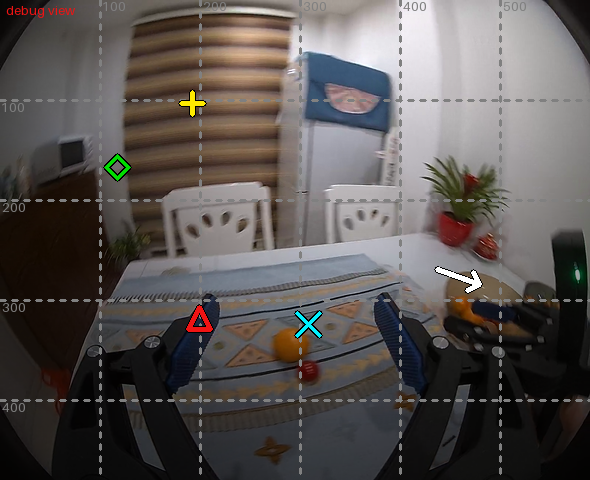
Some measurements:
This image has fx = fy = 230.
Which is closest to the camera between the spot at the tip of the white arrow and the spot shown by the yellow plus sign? The spot at the tip of the white arrow
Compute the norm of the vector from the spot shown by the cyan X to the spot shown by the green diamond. 189.7 centimetres
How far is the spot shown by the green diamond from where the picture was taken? 136.8 centimetres
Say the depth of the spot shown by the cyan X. 39.9 centimetres
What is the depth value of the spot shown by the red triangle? 9.3 centimetres
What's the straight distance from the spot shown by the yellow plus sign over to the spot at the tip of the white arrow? 194.9 centimetres
